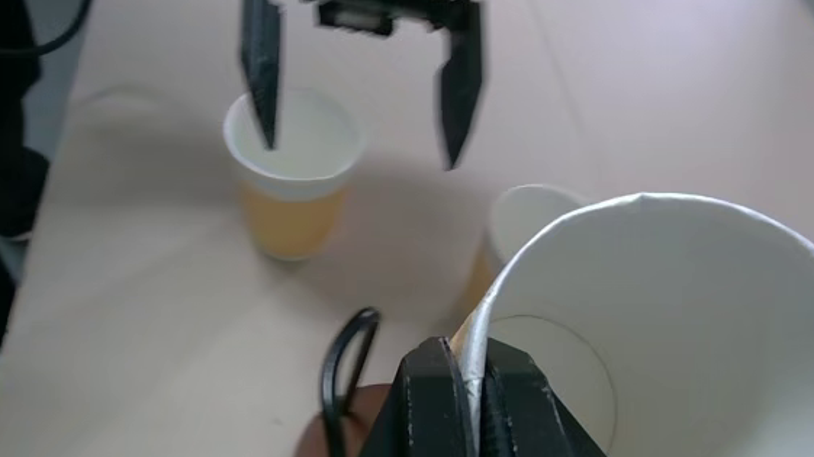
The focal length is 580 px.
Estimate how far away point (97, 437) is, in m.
0.282
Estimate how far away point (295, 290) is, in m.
0.347
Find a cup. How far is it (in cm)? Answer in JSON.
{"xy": [292, 186], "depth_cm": 29.0}
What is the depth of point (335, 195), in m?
0.314
